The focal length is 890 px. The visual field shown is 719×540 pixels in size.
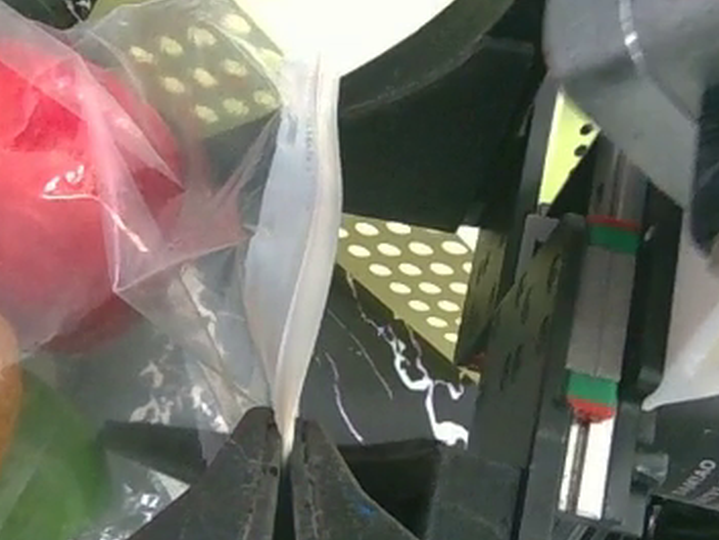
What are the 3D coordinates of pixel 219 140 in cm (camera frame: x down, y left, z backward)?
(-2.6, 2.8, -17.6)

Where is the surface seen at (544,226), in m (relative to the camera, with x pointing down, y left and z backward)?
(-0.009, -0.037, -0.182)

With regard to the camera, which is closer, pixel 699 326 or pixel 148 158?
pixel 699 326

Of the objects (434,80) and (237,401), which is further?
(434,80)

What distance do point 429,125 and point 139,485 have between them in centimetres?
9.5

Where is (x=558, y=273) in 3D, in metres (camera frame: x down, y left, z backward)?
(0.001, -0.029, -0.133)

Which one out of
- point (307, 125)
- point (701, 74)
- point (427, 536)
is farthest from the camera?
point (307, 125)

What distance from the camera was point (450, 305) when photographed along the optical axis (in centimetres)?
36.8

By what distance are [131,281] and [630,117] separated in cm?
9.5

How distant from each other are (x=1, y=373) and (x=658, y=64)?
11.4cm

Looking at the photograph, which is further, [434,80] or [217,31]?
[217,31]

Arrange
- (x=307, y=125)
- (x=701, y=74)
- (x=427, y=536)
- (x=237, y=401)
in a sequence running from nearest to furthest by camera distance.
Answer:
1. (x=701, y=74)
2. (x=427, y=536)
3. (x=237, y=401)
4. (x=307, y=125)

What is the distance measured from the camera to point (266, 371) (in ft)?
0.460

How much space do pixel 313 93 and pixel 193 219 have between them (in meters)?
0.035

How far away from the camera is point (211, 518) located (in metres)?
0.093

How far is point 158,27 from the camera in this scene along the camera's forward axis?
0.201 metres

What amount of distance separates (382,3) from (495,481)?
33.0 centimetres

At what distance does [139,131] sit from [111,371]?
5.0cm

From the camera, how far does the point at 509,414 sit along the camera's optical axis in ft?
0.462

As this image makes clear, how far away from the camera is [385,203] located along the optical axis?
22.5cm

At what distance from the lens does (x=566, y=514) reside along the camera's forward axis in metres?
0.122

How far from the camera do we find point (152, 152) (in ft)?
0.573

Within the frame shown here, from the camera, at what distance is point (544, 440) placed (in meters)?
0.121
